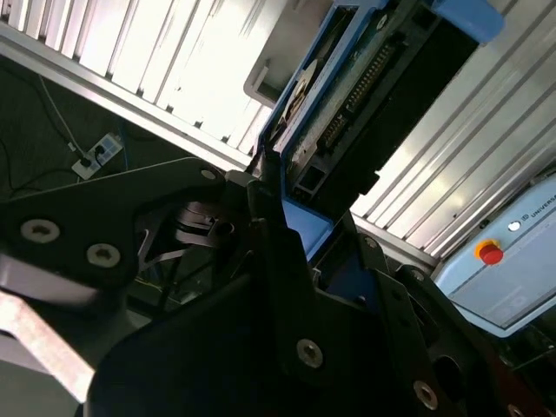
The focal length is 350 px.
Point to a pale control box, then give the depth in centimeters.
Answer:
[499, 278], 54.6 centimeters

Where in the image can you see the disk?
(365,78)

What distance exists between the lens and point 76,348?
2.37 inches

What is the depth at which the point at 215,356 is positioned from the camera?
0.063 meters

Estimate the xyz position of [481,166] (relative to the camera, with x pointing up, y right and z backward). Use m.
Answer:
(0.057, 0.291, -0.484)

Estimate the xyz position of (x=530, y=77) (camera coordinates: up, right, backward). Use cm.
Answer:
(16.0, 31.4, -42.1)

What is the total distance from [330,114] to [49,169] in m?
1.575

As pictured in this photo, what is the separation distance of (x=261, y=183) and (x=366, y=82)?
4.8 cm

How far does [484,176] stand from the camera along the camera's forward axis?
49.2 centimetres

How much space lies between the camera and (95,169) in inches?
53.75

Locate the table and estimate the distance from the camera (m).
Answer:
[174, 61], 0.412 m

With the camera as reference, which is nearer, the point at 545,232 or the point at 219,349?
the point at 219,349

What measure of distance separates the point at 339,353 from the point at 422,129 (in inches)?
17.45

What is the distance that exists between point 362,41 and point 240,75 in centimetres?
32.1

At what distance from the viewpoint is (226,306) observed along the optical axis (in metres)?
0.074

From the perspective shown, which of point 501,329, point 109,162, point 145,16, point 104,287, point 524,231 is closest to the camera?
point 104,287

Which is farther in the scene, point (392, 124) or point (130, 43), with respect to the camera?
point (130, 43)

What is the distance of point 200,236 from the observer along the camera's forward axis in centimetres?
10.6

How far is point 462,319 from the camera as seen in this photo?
0.106 m

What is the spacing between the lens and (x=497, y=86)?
42.7 cm
